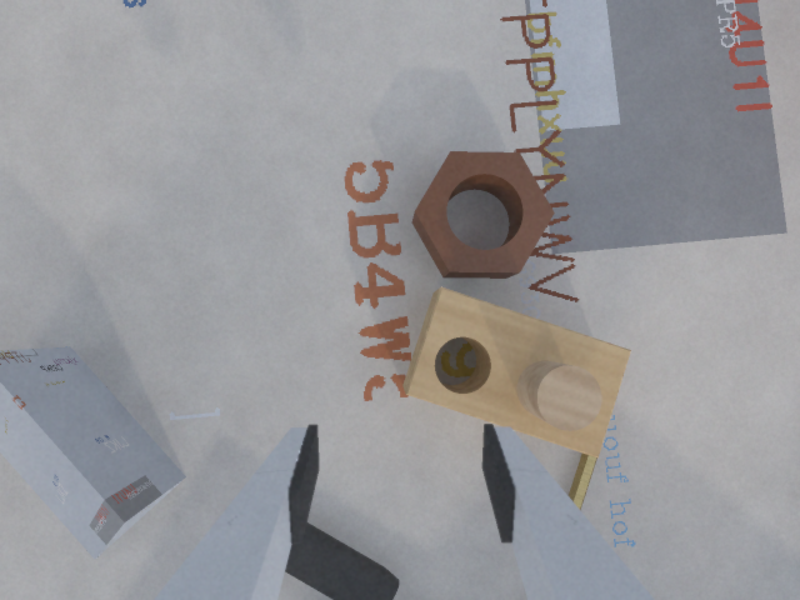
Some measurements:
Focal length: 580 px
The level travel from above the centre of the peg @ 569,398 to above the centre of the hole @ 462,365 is 0.026 m.
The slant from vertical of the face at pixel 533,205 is 90 degrees.
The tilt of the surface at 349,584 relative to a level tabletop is 0 degrees.
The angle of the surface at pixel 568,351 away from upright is 90 degrees.
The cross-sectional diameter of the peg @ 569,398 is 0.017 m.
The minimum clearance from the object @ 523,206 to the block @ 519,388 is 0.006 m.
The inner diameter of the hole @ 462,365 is 0.017 m.
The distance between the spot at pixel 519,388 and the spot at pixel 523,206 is 0.057 m.
